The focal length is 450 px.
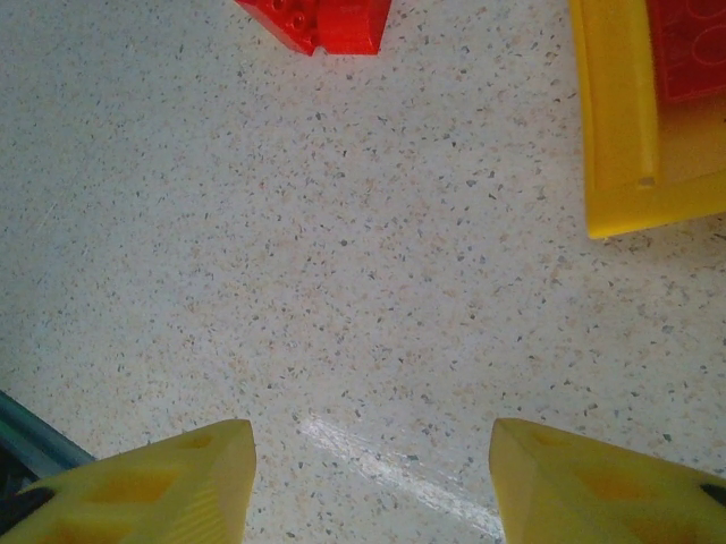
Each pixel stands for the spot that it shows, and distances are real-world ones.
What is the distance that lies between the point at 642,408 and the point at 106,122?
390 mm

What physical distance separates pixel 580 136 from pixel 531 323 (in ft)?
0.265

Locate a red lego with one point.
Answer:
(329,20)

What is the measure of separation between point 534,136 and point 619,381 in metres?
0.107

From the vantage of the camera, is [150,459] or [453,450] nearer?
[150,459]

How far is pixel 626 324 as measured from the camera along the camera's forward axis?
0.562 feet

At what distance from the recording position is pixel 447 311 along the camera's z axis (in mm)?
205

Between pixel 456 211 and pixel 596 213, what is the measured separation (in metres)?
0.069

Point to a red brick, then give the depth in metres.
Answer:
(690,51), 0.147 metres

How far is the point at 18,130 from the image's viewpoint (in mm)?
403

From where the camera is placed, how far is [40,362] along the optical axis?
0.358m

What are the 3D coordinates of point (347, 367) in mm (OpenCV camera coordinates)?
(-9, 46, 227)

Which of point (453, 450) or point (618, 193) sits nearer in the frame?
point (618, 193)

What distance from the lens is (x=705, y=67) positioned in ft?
0.475

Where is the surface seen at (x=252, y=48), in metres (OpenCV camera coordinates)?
(-0.070, -0.142, 0.274)

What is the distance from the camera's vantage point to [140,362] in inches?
11.85

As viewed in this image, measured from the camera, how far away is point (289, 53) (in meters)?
0.260

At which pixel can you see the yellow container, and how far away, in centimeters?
[618, 125], 14.1 centimeters

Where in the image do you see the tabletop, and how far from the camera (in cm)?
(340,283), 23.2 cm

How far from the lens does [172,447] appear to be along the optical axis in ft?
0.251

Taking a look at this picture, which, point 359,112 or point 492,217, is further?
point 359,112
